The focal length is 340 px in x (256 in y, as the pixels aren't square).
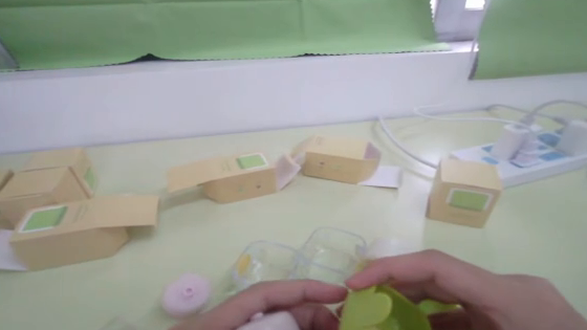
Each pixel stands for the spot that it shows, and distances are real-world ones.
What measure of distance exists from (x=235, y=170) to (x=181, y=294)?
0.17 m

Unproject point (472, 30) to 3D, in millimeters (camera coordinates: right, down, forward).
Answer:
(319, -315, 568)

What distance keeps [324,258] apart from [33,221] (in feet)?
0.88

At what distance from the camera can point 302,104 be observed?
530 millimetres

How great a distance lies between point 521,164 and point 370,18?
0.37m

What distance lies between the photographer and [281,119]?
0.54m

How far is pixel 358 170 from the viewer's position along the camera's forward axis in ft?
1.31

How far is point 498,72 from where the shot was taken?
0.55 metres

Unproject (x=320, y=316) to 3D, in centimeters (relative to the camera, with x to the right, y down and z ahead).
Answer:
(1.4, 10.6, 20.3)

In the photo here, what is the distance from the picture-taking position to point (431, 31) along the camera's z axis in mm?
552

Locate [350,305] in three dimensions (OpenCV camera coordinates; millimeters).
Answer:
(27, 87, 179)

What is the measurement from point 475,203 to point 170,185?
31.2 centimetres

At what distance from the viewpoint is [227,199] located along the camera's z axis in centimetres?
39.6

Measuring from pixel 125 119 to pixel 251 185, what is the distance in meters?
0.28

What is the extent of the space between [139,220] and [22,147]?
13.85 inches

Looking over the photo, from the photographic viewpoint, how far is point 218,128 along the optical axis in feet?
1.77

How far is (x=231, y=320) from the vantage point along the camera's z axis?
179mm

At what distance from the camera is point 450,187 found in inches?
12.93
